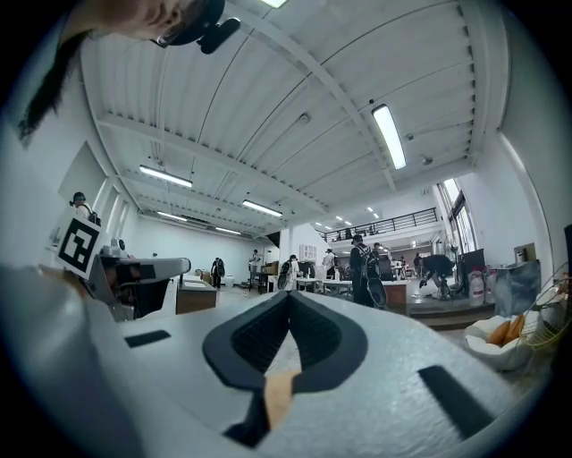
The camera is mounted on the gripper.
**Question:** closest to cam between the spot at (180,235) and the spot at (363,181)?
A. the spot at (180,235) B. the spot at (363,181)
**Answer:** B

**Question:** Looking from the camera, how much further away is the spot at (231,186) than the spot at (198,295)?
A. 176 centimeters B. 81 centimeters C. 37 centimeters
**Answer:** A

**Question:** Which is farther out, the spot at (223,157) or the spot at (312,173)?
A. the spot at (312,173) B. the spot at (223,157)
**Answer:** A

